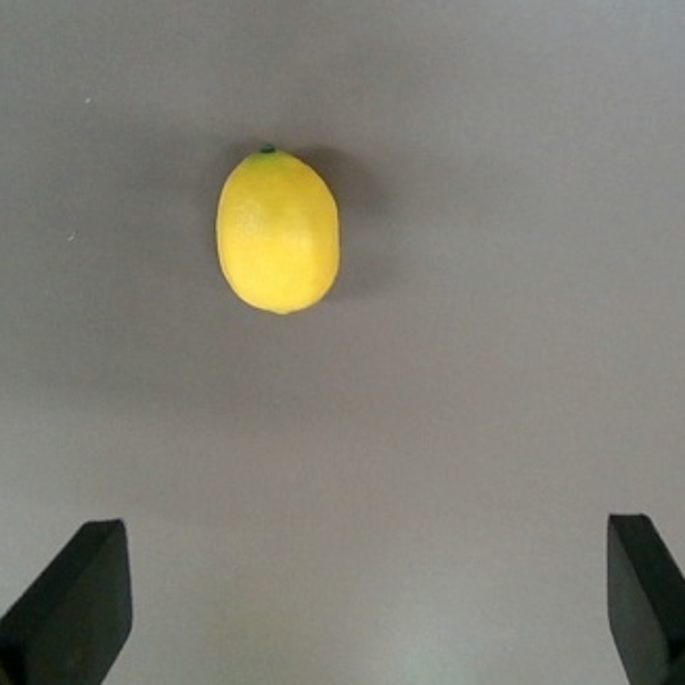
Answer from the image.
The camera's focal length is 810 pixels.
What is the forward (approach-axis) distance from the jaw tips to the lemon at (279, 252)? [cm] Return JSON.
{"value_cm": 24.8}
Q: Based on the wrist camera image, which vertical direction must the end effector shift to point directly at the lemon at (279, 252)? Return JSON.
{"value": "up"}
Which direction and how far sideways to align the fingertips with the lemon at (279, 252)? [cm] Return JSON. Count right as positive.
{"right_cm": -5.8}
